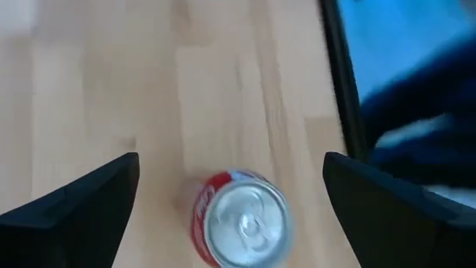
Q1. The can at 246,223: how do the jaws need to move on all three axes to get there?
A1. 0.02 meters to the right, 0.06 meters down and 0.04 meters forward

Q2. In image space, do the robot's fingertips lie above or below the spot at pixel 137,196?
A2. above

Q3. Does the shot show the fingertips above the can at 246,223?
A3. yes

